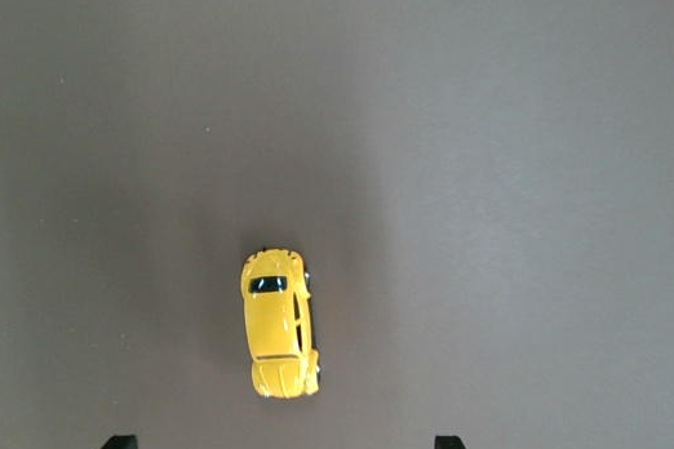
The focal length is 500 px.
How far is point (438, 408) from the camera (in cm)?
36.0
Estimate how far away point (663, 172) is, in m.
0.317
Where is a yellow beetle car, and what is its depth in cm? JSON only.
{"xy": [273, 276], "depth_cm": 33.2}
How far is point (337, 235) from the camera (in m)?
0.354
